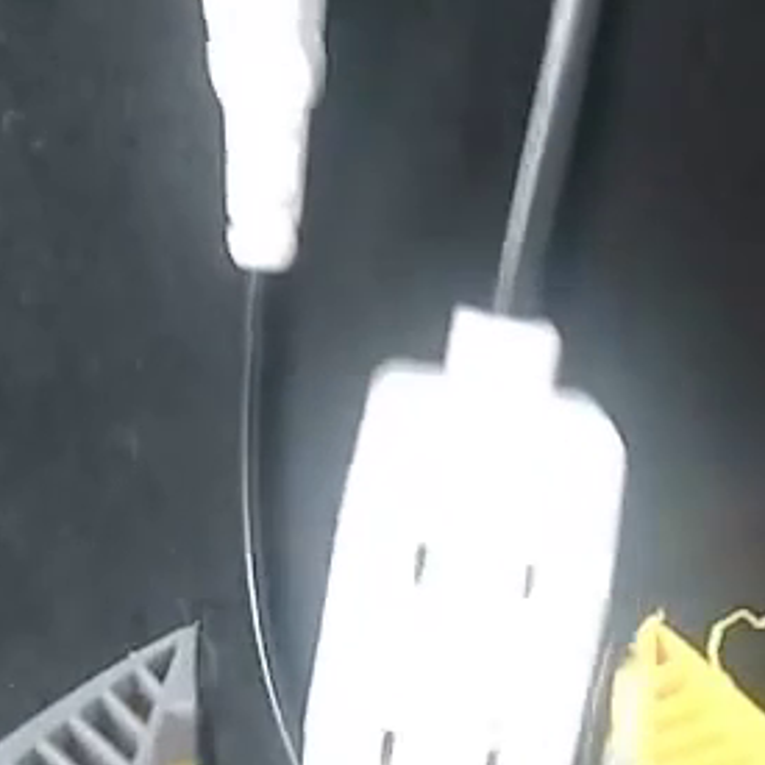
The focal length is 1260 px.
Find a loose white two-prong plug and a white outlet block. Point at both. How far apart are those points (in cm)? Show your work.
Loose white two-prong plug: pixel (260, 40), depth: about 12.1 cm
White outlet block: pixel (468, 607), depth: about 13.0 cm
Offset in the image plane: about 5.9 cm
Depth offset = 13.0 - 12.1 = 0.9 cm
Straight-line distance = sqrt(offset in the image plane^2 + depth offset^2) = sqrt(5.9^2 + 0.9^2) = 6.0 cm
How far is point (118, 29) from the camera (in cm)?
13.5
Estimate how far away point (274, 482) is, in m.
0.147
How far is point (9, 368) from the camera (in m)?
0.144
